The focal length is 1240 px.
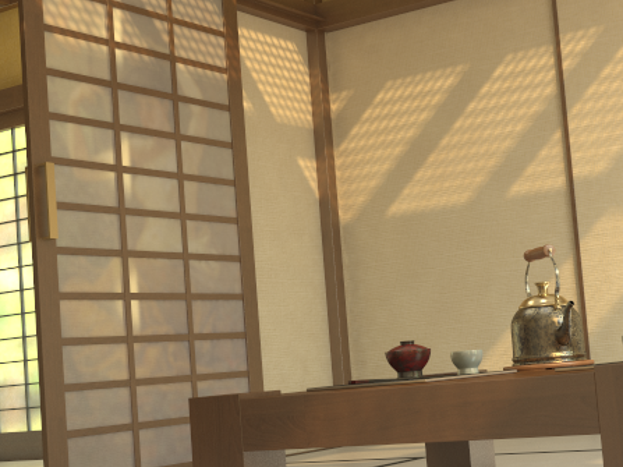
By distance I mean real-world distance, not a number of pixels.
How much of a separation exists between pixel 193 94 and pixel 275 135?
2.41 feet

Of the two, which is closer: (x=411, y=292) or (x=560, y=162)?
(x=560, y=162)

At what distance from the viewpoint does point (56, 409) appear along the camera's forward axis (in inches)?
192

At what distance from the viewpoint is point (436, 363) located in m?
6.28

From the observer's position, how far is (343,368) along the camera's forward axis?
21.4 feet

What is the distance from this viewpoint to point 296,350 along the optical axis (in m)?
6.32

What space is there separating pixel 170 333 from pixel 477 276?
5.31 ft

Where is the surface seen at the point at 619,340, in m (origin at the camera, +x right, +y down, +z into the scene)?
(1.44, 0.50, 5.67)

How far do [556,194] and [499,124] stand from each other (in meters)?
0.48

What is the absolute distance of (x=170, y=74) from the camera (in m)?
5.68

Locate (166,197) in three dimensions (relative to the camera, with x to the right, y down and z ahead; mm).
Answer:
(-633, -159, 5552)

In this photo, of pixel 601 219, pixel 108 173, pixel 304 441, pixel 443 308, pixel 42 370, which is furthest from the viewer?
pixel 443 308

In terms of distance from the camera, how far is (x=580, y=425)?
6.46 feet

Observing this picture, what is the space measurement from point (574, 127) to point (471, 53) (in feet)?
2.36

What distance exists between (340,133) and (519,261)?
129cm

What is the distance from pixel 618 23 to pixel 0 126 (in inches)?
169

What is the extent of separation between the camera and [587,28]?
19.2ft

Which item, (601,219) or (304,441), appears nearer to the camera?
(304,441)

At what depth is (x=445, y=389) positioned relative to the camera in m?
2.12

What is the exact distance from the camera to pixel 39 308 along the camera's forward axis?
4.89m

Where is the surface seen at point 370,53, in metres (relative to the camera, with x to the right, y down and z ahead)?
(0.31, -0.96, 6.62)

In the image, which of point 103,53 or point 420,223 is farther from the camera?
point 420,223

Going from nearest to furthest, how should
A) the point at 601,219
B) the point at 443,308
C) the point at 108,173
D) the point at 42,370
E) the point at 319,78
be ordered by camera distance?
the point at 42,370, the point at 108,173, the point at 601,219, the point at 443,308, the point at 319,78
